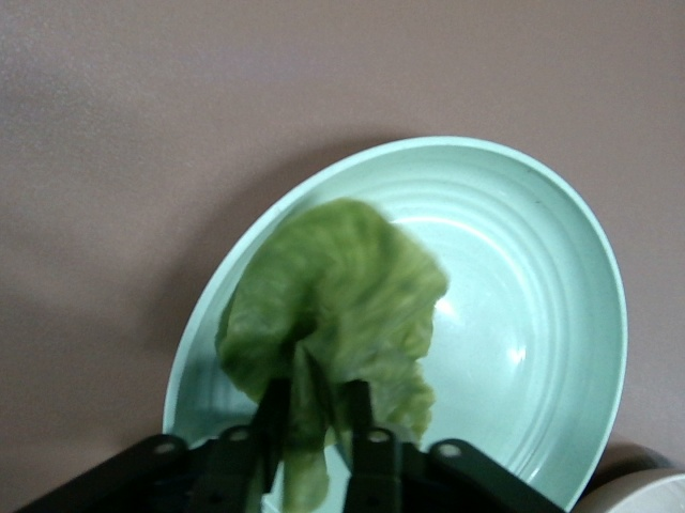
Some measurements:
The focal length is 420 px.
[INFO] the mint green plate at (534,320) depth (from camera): 0.191 m
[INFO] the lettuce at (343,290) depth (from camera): 0.145 m
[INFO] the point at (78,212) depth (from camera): 0.130 m
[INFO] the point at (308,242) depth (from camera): 0.142 m
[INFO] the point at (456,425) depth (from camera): 0.189 m
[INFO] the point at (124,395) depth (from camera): 0.143 m
